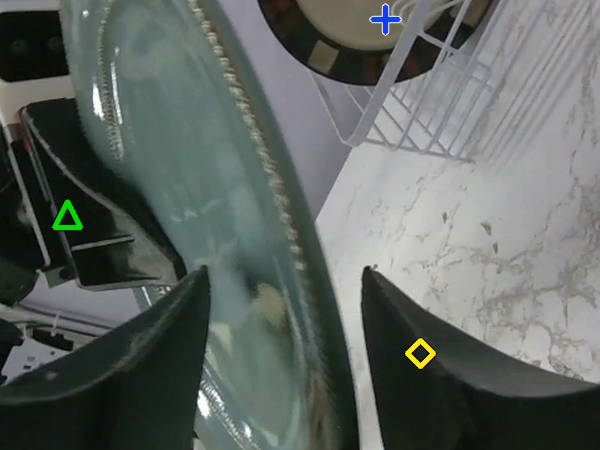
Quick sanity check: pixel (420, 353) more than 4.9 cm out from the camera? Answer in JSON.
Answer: {"answer": true}
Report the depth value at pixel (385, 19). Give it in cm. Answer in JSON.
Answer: {"answer_cm": 46.1}
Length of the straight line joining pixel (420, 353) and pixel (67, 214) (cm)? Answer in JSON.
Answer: {"answer_cm": 21.5}
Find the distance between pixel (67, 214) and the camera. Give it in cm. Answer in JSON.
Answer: {"answer_cm": 24.6}
